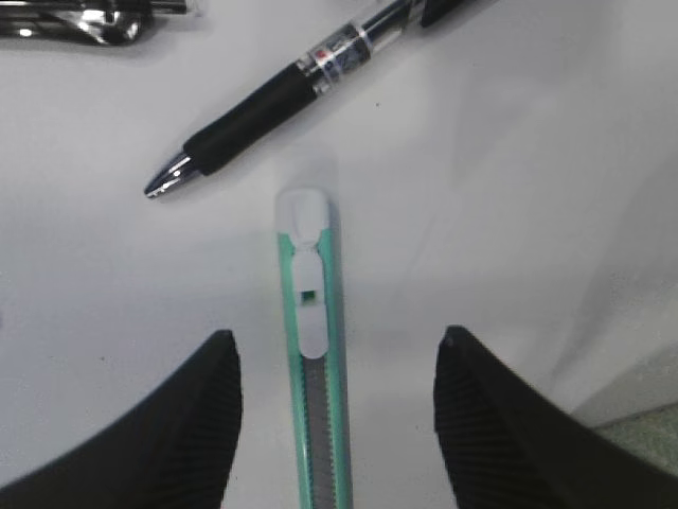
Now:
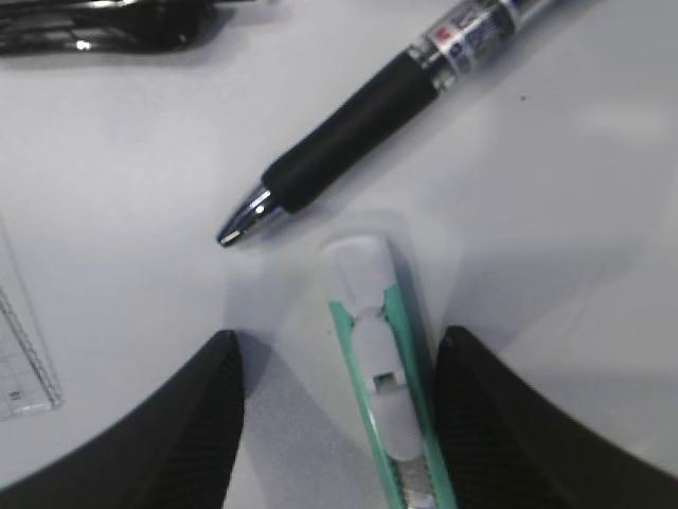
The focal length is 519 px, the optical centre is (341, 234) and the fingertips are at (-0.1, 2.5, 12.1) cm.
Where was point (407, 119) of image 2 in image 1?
[295, 112]
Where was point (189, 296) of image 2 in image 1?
[118, 236]
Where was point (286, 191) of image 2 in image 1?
[202, 158]
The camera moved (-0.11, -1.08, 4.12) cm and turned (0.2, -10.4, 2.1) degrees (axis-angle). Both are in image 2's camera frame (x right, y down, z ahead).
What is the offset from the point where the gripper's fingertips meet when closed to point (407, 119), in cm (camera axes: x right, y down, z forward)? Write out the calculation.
Same point in image 1: (295, 112)
Lens distortion: small
With the camera's turn undone = (295, 112) rotated by (-0.2, 10.4, -2.1) degrees = (385, 114)
Shift in x = 385 − 407 = -22 px
Pixels from centre = 385 − 341 = 44 px
Depth = (focal length × move right − pixels from centre × move ahead) ÷ shift = (519 × (-0.11) − 44 × 4.12) ÷ (-22) = (-57.09 − 181.28) ÷ (-22) = -238.37 ÷ (-22) = 10.8 cm
Right of the camera = (x − centre x) × depth ÷ focal length = (407 − 341) × 10.8 ÷ 519 = 1.4 cm
Down from the camera = (y − centre y) × depth ÷ focal length = (119 − 234) × 10.8 ÷ 519 = -2.4 cm
From the fingertips = (right, down, depth) − fingertips = (1.4, -2.4, 10.8) − (-0.1, 2.5, 12.1) = (1.5, -4.9, -1.3) cm
Would closing now pinch that exact spot? no
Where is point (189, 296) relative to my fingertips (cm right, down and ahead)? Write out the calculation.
Same point in image 1: (118, 236)
Lens distortion: small
With the camera's turn undone = (118, 236) rotated by (-0.2, 10.4, -2.1) degrees = (223, 244)
Shift in y = 244 − 296 = -52 px
Pixels from centre = 244 − 234 = 10 px
Depth = (focal length × move down − pixels from centre × move ahead) ÷ shift = (519 × (-1.08) − 10 × 4.12) ÷ (-52) = (-560.52 − 41.2) ÷ (-52) = -601.72 ÷ (-52) = 11.6 cm
Right of the camera = (x − centre x) × depth ÷ focal length = (189 − 341) × 11.6 ÷ 519 = -3.4 cm
Down from the camera = (y − centre y) × depth ÷ focal length = (296 − 234) × 11.6 ÷ 519 = 1.4 cm
From the fingertips = (right, down, depth) − fingertips = (-3.4, 1.4, 11.6) − (-0.1, 2.5, 12.1) = (-3.3, -1.1, -0.5) cm
Would closing now pinch that exact spot? maybe
